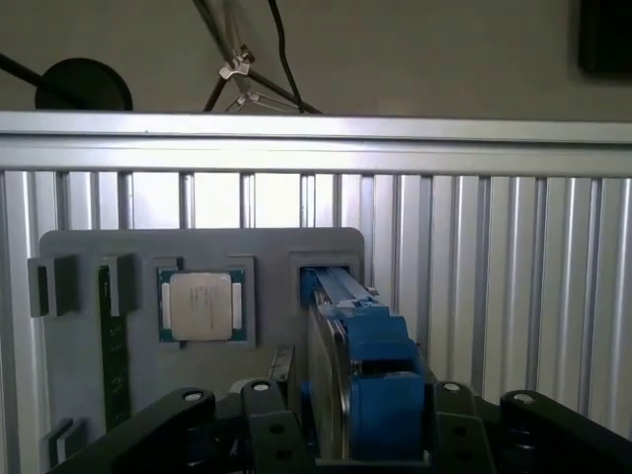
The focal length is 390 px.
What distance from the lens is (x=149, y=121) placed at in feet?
0.83

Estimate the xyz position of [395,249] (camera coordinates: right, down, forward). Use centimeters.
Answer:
(5.5, 0.5, 26.9)

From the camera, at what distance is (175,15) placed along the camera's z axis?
3.425 ft

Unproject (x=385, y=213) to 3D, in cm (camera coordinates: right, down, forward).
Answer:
(4.8, -1.9, 26.6)

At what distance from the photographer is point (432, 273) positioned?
0.886 ft

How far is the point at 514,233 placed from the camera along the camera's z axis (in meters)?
0.27

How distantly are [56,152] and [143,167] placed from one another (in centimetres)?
5.7

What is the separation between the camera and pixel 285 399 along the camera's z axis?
11.7 centimetres

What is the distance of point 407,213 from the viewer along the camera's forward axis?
0.876ft

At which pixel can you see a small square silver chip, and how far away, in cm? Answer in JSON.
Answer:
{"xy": [199, 307], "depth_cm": 24.1}

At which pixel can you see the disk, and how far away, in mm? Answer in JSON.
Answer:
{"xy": [375, 364], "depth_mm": 116}

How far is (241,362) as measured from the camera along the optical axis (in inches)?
10.06

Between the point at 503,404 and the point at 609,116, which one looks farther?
the point at 609,116

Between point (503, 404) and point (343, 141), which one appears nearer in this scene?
point (503, 404)

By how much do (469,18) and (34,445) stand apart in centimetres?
127.8

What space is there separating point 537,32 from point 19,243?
131.1cm

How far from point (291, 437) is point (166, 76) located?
3.775ft

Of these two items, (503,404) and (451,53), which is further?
(451,53)

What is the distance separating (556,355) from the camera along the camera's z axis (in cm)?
27.7
